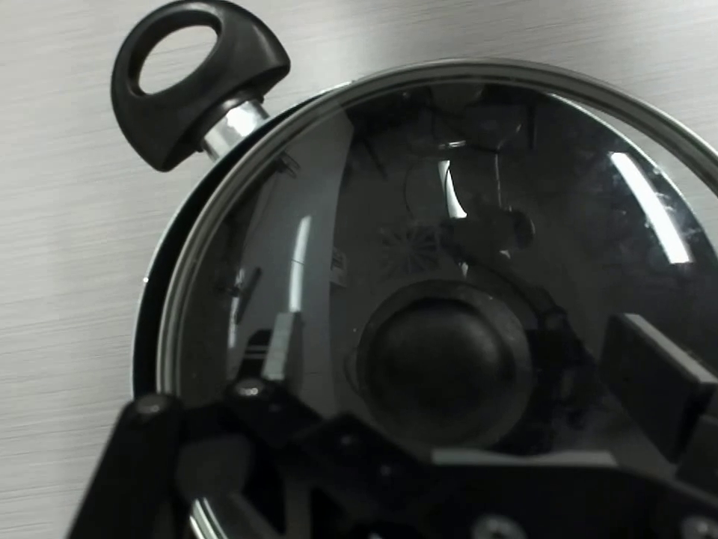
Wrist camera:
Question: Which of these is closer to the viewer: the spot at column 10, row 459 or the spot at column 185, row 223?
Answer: spot at column 185, row 223

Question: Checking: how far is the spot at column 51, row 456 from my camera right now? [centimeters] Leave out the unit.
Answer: 34.7

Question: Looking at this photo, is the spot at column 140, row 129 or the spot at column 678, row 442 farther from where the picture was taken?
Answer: spot at column 140, row 129

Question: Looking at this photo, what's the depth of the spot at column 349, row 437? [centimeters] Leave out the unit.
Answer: 9.4

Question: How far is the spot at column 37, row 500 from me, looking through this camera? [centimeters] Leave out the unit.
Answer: 34.4

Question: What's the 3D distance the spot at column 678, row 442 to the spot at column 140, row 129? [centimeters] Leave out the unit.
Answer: 23.4

